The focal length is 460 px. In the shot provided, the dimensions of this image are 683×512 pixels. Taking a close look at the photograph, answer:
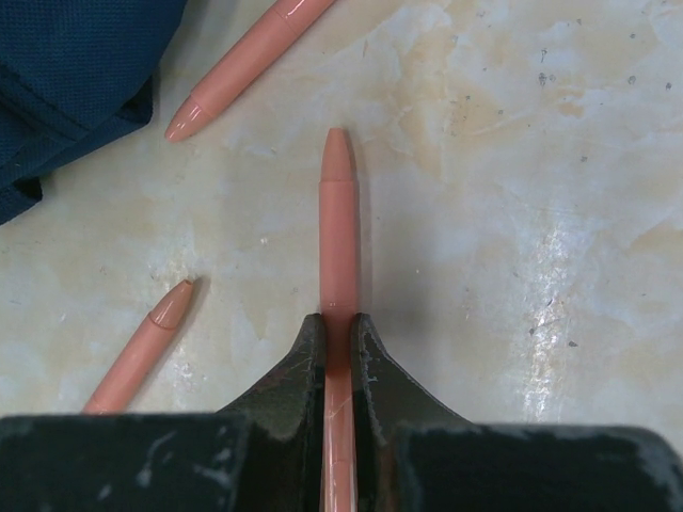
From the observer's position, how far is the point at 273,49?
148mm

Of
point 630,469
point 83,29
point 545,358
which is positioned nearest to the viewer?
point 630,469

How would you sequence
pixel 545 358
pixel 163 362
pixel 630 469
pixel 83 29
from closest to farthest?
pixel 630 469 < pixel 83 29 < pixel 545 358 < pixel 163 362

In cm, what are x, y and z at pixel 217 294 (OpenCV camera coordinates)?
(-4.3, 1.4, 16.1)

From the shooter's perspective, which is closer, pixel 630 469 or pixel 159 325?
pixel 630 469

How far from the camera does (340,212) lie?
0.141 metres

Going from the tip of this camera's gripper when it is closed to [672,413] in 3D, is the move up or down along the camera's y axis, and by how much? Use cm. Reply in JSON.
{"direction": "down", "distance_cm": 2.7}

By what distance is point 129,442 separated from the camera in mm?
33

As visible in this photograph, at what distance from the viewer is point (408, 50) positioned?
0.143 m

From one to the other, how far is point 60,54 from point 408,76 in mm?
96

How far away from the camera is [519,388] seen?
0.144 metres

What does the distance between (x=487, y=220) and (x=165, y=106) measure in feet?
0.374

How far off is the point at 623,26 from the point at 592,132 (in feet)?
0.103

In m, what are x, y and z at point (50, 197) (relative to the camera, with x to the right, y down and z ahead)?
(-0.106, -0.021, 0.171)

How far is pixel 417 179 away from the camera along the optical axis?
0.145m

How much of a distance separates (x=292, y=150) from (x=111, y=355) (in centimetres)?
10.1

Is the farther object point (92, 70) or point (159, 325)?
point (159, 325)

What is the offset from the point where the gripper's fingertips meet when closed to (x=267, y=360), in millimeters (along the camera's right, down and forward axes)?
(-26, 14, 11)

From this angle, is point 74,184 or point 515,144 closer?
point 515,144

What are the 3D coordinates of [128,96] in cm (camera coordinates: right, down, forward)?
(-6.4, -4.8, 13.9)

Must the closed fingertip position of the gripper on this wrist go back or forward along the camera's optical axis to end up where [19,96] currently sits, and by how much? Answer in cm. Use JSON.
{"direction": "back", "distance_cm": 2.9}

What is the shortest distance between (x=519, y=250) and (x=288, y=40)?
0.323 ft

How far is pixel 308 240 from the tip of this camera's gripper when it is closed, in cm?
2.9

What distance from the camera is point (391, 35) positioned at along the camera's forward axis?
0.144m

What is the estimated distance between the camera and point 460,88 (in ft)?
0.462

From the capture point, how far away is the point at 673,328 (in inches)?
5.29

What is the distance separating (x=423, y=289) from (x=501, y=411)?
0.046m
